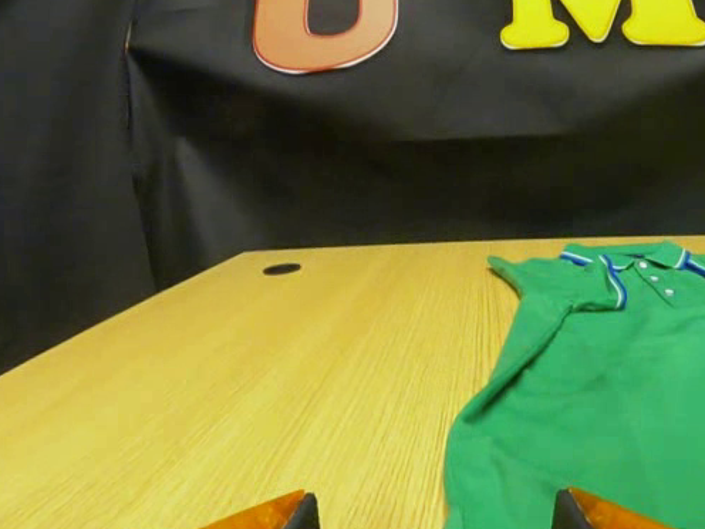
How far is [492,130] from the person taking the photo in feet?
2.234

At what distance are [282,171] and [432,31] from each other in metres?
0.383

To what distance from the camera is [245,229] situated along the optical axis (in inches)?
34.29

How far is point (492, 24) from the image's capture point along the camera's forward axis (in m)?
0.632

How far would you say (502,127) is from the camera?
0.675 meters

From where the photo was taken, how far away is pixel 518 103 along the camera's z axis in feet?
2.158

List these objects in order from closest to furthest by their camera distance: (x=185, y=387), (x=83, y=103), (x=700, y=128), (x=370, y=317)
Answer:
(x=185, y=387) → (x=370, y=317) → (x=700, y=128) → (x=83, y=103)

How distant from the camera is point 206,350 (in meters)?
0.411

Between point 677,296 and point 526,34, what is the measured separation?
528 mm

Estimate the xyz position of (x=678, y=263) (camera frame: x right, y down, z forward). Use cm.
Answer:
(38.8, -0.2, 44.5)

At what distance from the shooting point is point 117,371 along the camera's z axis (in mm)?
378

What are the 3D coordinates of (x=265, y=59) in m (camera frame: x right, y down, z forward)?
(-0.172, -0.415, 0.739)

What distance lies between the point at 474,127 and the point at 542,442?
604 mm

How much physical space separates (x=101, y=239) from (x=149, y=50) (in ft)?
1.462

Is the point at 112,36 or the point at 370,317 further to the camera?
the point at 112,36

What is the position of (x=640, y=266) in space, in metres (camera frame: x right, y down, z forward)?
(0.336, 0.002, 0.459)

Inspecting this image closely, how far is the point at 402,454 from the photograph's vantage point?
23.1 cm

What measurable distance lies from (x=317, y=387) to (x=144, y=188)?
0.754m

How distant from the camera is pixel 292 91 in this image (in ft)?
2.429

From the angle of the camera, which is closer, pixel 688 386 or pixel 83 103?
pixel 688 386

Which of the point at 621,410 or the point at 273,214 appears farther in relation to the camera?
the point at 273,214

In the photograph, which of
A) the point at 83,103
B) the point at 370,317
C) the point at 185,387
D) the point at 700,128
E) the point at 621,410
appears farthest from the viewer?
the point at 83,103

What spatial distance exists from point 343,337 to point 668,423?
281 mm
